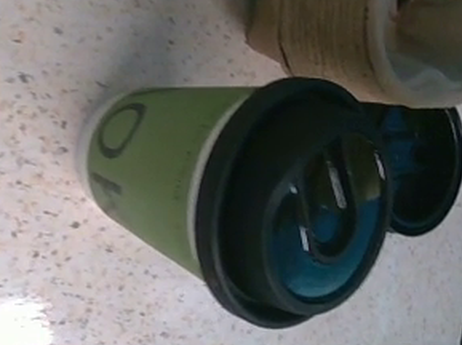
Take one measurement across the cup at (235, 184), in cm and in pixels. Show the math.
Actual size ≈ 7.8 cm
Edge pixels: (228, 88), (245, 319)
Size in the image = √((245 − 228)² + (319 − 88)²) = 232 px
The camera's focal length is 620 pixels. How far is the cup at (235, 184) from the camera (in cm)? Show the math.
Depth = focal length × actual size / size in the image = 620 × 7.8 / 232 = 20.8 cm
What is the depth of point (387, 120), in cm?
35.1
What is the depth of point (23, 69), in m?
0.268
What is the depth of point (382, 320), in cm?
45.9
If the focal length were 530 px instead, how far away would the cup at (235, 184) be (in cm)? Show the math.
Depth = focal length × actual size / size in the image = 530 × 7.8 / 232 = 17.8 cm
